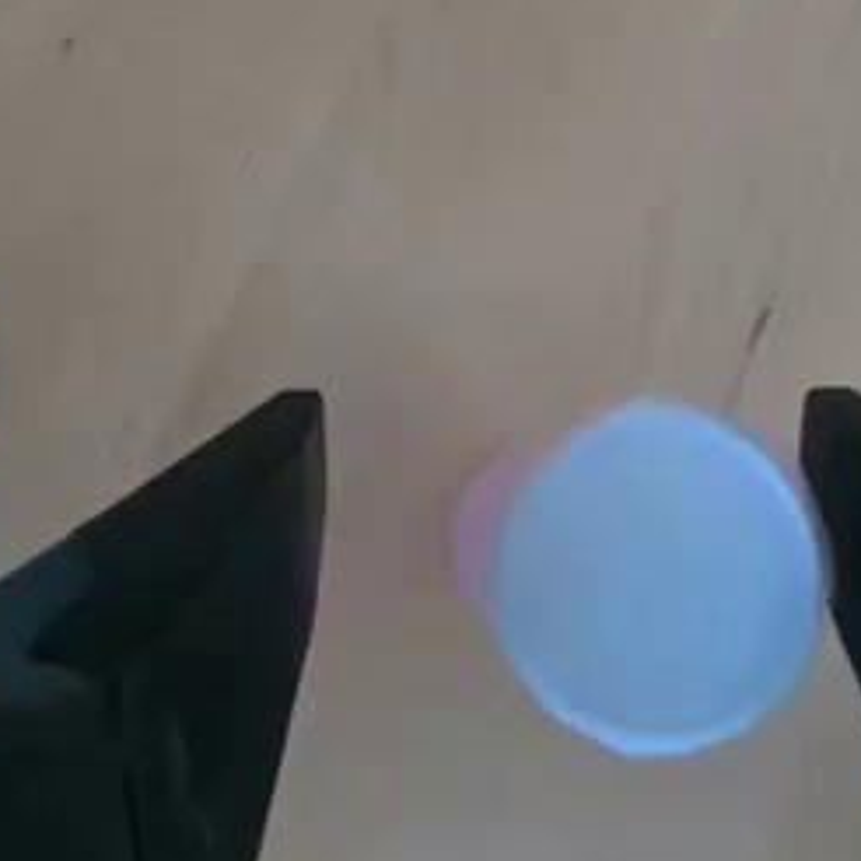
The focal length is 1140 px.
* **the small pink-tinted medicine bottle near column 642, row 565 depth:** 86 millimeters.
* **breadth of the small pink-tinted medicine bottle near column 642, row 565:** 26 millimeters.
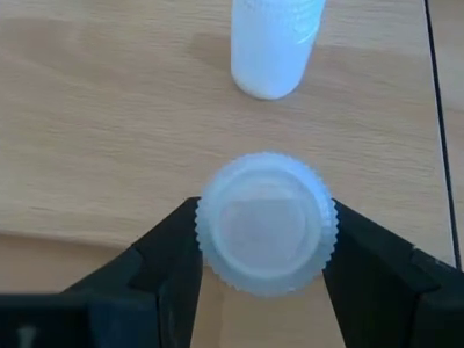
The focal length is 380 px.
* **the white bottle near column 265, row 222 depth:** 85 millimeters.
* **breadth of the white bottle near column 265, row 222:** 33 millimeters.
